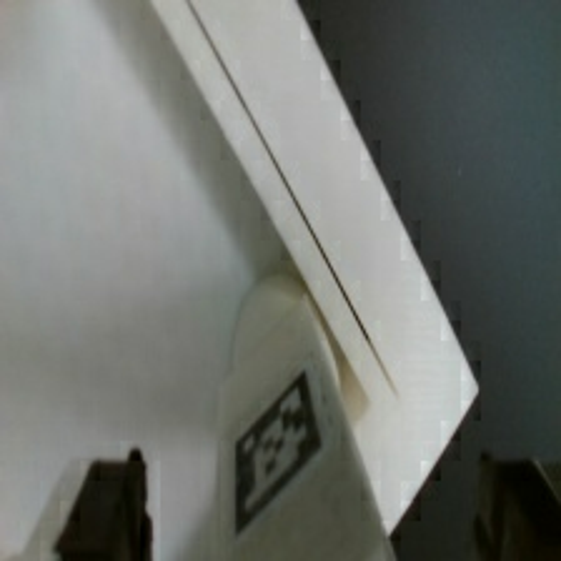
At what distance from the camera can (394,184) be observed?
0.474 ft

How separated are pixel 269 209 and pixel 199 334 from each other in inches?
1.79

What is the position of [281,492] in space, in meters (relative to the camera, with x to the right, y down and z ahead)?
(-0.001, 0.024, 0.078)

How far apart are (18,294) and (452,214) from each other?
15.3 cm

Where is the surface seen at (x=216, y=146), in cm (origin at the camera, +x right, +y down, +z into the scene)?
(-2.3, -2.4, 13.1)

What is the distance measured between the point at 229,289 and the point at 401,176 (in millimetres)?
67

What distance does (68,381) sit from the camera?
0.137m

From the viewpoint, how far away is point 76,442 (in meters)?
0.141

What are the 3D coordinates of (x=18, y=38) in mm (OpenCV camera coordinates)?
(-80, -40, 119)

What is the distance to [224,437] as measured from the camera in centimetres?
10.2

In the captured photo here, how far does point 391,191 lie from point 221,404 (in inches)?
3.01

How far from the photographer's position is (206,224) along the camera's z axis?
0.443ft

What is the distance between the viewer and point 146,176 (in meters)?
0.130

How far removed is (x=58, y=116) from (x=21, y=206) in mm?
21

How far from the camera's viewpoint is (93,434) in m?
0.141

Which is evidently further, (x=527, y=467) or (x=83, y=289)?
(x=83, y=289)

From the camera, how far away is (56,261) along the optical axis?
0.428 feet

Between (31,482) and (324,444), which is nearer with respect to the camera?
(324,444)

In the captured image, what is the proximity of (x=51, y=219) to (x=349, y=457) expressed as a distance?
0.352ft

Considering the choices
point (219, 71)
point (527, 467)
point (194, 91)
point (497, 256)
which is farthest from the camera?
point (497, 256)

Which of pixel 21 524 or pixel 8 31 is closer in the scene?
pixel 8 31

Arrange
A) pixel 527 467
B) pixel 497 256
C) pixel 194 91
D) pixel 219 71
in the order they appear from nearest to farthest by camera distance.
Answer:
1. pixel 527 467
2. pixel 219 71
3. pixel 194 91
4. pixel 497 256

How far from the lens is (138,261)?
134mm
